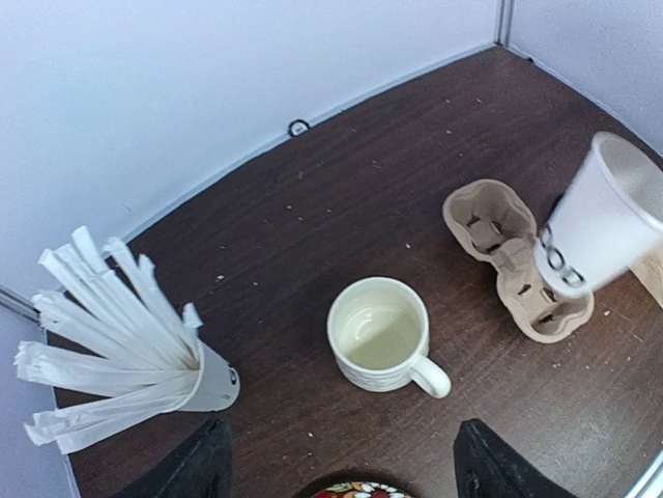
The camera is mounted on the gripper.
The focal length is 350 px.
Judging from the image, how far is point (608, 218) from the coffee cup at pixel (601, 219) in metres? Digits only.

0.006

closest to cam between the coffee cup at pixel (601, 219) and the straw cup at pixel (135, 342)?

coffee cup

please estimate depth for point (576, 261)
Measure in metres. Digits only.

0.219

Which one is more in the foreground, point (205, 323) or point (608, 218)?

point (608, 218)

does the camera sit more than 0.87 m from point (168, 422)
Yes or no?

no

